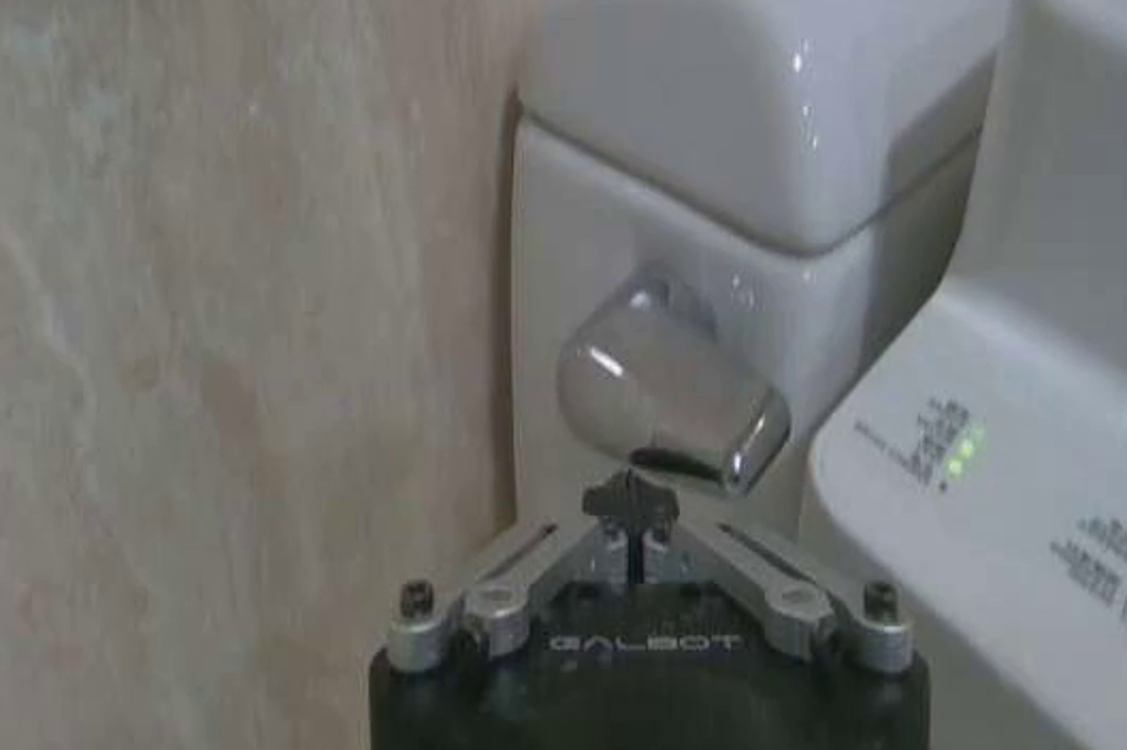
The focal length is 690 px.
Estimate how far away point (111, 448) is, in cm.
23.8
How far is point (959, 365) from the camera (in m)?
0.185
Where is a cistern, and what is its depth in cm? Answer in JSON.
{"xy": [808, 86], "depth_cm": 20.9}
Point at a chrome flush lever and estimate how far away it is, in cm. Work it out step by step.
Location: (674, 395)
Endpoints: (586, 319), (752, 484)
Span in pixels = √((752 − 586)² + (484 − 319)²) = 234 px
True span ≈ 7.3 cm
Depth = focal length × true span / span in pixels = 690 × 7.3 / 234 = 21.5 cm
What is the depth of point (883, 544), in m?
0.150
